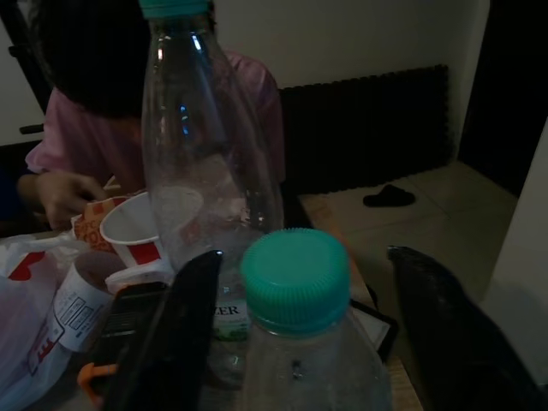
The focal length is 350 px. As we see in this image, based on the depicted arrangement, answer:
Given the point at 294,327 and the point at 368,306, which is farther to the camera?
the point at 368,306

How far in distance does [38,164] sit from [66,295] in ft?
1.544

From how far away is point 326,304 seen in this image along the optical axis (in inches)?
3.45

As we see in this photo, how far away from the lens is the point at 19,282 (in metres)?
0.258

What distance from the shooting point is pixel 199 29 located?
139mm

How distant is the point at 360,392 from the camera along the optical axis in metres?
0.105

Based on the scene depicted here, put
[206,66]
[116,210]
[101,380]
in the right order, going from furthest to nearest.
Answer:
[116,210] > [101,380] > [206,66]

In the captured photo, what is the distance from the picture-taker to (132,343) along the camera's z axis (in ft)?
0.222

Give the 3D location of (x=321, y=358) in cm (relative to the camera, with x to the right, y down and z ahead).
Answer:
(1.4, 4.5, 9.8)

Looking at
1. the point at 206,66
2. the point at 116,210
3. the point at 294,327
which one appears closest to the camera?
the point at 294,327

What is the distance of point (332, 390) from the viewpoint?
102 millimetres

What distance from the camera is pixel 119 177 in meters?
0.668

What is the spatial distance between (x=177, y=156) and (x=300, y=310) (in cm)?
9.1

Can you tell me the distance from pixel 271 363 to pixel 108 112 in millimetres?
423

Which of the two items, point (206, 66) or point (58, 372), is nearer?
point (206, 66)

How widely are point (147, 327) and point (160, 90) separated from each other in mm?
103

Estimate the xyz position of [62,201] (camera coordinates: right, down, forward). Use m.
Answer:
(-0.296, -0.001, 0.484)

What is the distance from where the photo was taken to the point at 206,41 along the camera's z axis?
14.1 centimetres

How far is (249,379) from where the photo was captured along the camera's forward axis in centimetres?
11.1

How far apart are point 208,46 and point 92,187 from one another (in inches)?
18.33

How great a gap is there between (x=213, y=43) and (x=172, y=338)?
0.400ft

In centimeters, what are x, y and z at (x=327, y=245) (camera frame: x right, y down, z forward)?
(1.6, 1.3, 10.0)

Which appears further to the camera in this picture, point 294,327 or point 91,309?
point 91,309
